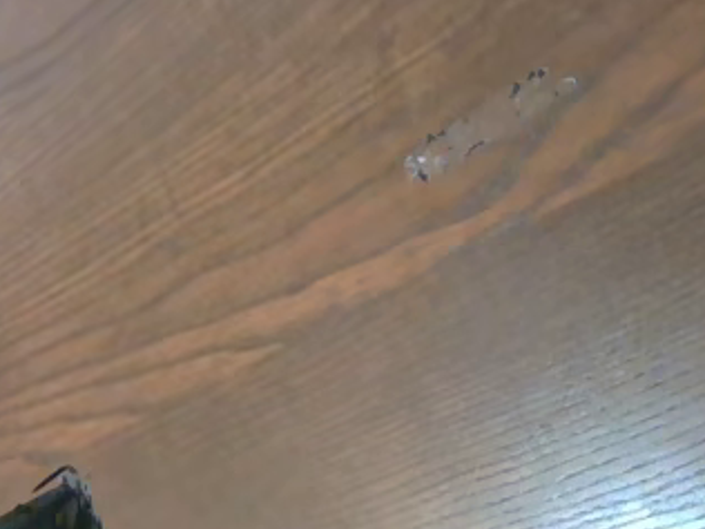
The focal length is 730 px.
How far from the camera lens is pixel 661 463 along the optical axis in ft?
0.899

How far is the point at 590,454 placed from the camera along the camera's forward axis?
288 millimetres

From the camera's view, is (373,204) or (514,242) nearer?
(514,242)

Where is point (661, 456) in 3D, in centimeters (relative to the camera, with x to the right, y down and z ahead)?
(12.3, 7.7, 27.4)

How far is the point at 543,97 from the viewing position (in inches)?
11.38

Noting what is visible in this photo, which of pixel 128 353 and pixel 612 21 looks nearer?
pixel 612 21

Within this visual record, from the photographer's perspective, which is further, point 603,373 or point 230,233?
point 230,233

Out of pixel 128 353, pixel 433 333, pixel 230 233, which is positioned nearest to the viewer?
pixel 433 333

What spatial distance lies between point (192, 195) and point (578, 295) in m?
0.204

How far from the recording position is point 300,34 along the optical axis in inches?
13.62

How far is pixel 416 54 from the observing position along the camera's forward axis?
316 mm

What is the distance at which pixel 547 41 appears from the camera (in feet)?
0.942

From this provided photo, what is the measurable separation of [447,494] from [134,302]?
200 millimetres

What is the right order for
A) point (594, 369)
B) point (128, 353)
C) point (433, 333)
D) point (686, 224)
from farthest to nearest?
point (128, 353) > point (433, 333) > point (594, 369) > point (686, 224)

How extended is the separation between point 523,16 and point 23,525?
26.5 cm

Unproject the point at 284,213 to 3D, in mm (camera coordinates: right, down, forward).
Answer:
(-31, -24, 356)

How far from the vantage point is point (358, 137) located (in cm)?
33.4

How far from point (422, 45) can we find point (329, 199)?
3.21 inches

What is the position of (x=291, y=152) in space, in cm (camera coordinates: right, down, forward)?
(-2.8, -5.3, 35.3)

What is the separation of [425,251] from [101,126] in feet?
0.668

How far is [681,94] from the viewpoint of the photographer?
0.262 metres

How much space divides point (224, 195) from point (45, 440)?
0.199 m

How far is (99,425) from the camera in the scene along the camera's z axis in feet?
1.407
